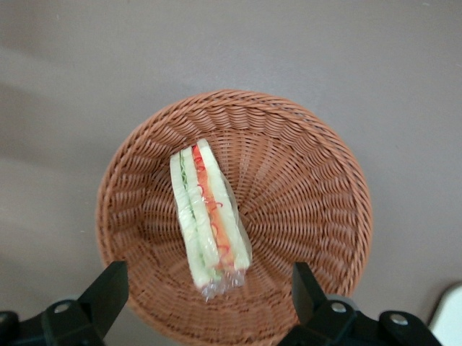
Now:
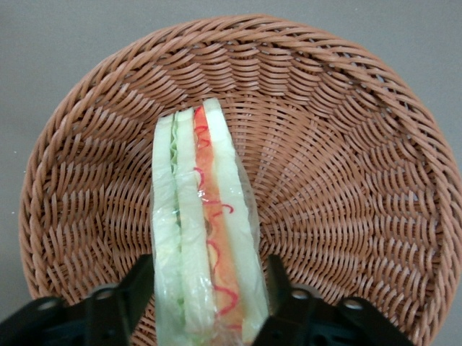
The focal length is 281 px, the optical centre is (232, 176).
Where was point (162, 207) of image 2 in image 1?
[183, 210]
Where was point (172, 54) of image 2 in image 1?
[174, 119]
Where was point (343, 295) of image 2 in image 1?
[312, 253]
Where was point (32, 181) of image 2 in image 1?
[101, 206]
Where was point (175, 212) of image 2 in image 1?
[190, 211]
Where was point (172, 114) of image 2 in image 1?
[179, 152]
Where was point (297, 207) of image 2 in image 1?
[268, 198]
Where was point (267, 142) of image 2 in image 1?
[241, 159]
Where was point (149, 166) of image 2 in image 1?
[169, 186]
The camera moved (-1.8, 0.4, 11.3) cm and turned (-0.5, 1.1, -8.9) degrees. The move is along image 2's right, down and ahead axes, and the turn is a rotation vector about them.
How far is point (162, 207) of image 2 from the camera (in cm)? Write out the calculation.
In image 1: (183, 210)
Lens distortion: small
Without the rotation = (183, 210) rotated by (0.5, -1.1, 8.9) degrees = (173, 199)
Shift in x = 173 - 162 = 11 px
Pixels from centre = 173 - 232 = -59 px
Depth = (focal length * move right - pixels from centre * move ahead) / shift = (281 * (-1.8) - (-59) * 11.3) / 11 = (-505.8 - (-666.7)) / 11 = 160.9 / 11 = 14.6 cm
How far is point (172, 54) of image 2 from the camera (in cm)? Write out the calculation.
In image 1: (174, 119)
Lens distortion: small
Without the rotation = (174, 119) rotated by (0.5, -1.1, 8.9) degrees = (178, 107)
Shift in y = 107 - 54 = 53 px
Pixels from centre = 107 - 176 = -69 px
Depth = (focal length * move down - pixels from centre * move ahead) / shift = (281 * 0.4 - (-69) * 11.3) / 53 = (112.4 - (-779.7)) / 53 = 892.1 / 53 = 16.8 cm
